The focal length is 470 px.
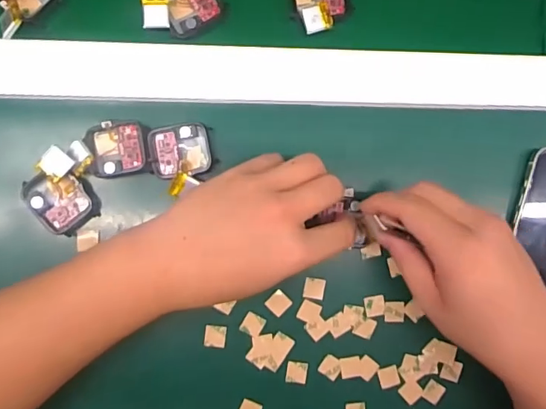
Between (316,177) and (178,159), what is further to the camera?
(178,159)

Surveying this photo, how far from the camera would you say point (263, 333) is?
1.152 ft

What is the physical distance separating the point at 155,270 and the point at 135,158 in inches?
3.71

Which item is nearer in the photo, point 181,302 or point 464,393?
point 181,302

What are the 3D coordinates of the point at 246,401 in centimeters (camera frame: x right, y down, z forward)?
(-2.0, 14.9, 35.1)

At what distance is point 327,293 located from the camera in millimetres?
356

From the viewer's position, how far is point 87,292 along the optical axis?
279 mm

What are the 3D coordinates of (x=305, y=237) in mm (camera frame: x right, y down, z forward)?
(20, 20, 280)

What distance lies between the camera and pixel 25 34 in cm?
33.4

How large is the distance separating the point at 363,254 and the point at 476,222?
0.327 feet

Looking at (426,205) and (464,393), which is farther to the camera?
(464,393)

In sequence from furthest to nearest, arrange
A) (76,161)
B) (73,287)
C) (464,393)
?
(464,393)
(76,161)
(73,287)

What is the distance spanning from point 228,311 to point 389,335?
0.126 metres

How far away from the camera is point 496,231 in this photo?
278mm

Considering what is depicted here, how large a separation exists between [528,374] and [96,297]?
26.3 cm

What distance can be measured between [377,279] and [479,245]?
102mm

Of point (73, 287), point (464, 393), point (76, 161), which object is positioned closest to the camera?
point (73, 287)

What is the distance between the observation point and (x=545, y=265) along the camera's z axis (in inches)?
14.15

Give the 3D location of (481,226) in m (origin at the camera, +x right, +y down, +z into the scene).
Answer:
(0.124, 0.013, 0.277)

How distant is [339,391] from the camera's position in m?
0.357

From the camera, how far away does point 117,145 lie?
0.334 meters

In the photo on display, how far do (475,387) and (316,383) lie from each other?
0.417ft

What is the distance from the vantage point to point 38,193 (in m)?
0.332
